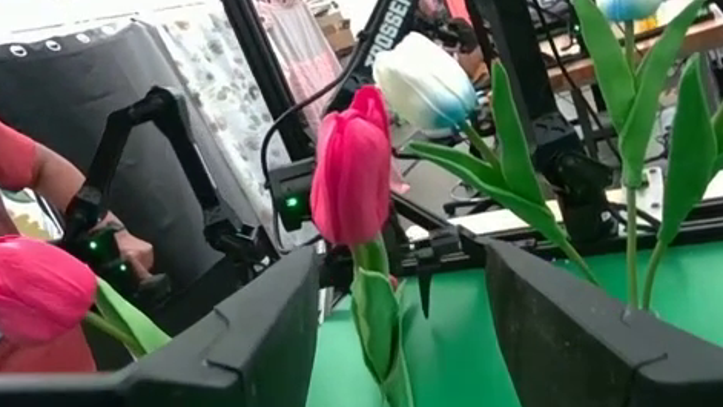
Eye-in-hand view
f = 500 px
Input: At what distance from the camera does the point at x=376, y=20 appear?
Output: Roughly 0.54 m
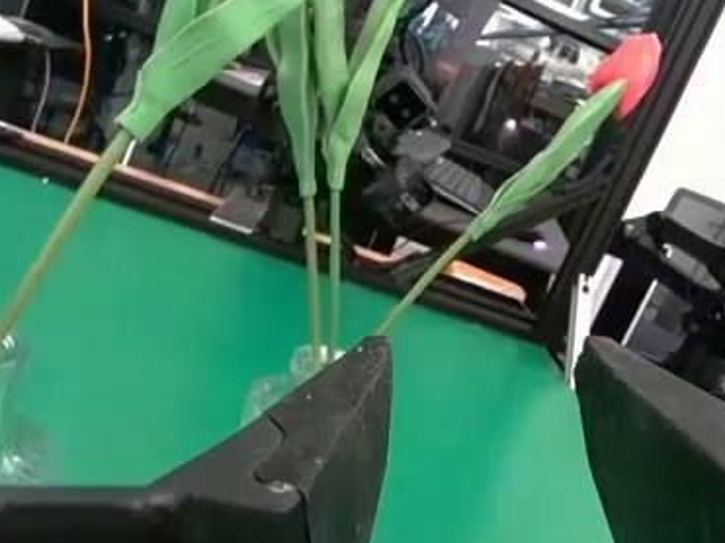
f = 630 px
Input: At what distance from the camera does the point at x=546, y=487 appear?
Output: Roughly 0.50 m
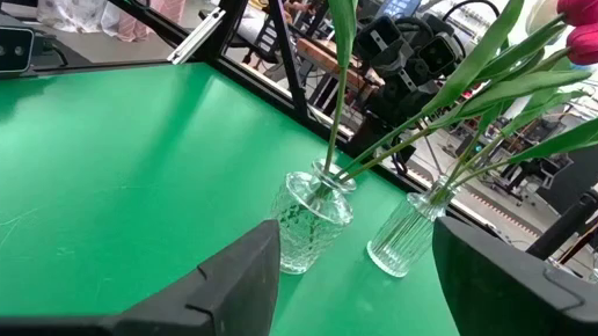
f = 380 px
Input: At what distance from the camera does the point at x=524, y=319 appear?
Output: Roughly 0.06 m
